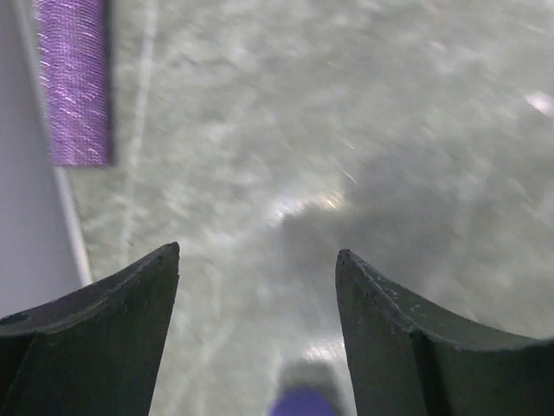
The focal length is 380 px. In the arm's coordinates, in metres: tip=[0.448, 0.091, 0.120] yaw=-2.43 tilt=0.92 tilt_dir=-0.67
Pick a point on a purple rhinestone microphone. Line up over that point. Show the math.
Purple rhinestone microphone: at (70, 17)
Spot straight below the gripper: (302, 237)
Error right in the picture ≈ -0.150 m
Error up in the picture ≈ 0.146 m
Picture right, in the arm's axes = (cos(yaw), sin(yaw)) = (cos(-2.43), sin(-2.43)) = (-0.757, -0.653)
Picture up, in the arm's axes = (-sin(yaw), cos(yaw)) = (0.653, -0.757)
Move = error right × picture right + error up × picture up = -0.150 × (-0.757, -0.653) + 0.146 × (0.653, -0.757) = (0.209, -0.013) m
Goal = tip + move = (0.448, 0.091) + (0.209, -0.013) = (0.657, 0.078) m
Length of the move = √(0.209² + (-0.013)²) = 0.209 m
Lined up before the move (within 0.02 m)? 0.209 ≥ 0.02, so no
